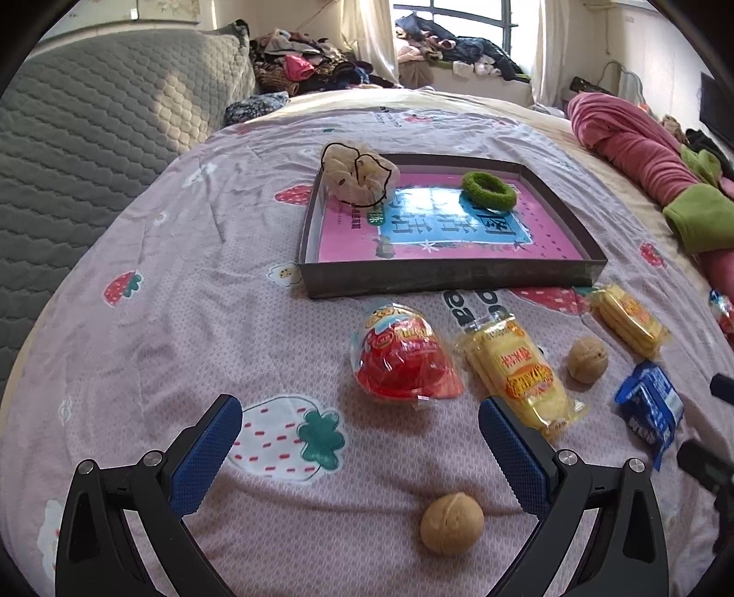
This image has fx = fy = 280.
The distance from the camera to the beige scrunchie at [358, 177] comes out to 29.7 cm.
Along the camera's viewing axis, pixel [366, 337] is 14.9 cm out.
In camera coordinates, pixel [445, 419] has a depth of 15.5 cm.
Measured from the camera, the red snack pack at [404, 361] is 13.2 cm away.
Between pixel [394, 552] and the dark tray at [441, 278], the object deeper in the scene is the dark tray at [441, 278].
Measured from the camera, pixel [269, 517] is 11.8 cm away.
Pixel [415, 76] lies at roughly 180.0 cm from the camera.
In the real scene, the dark tray at [441, 278] and the red snack pack at [404, 361] are separated by 11.2 cm, point to point.
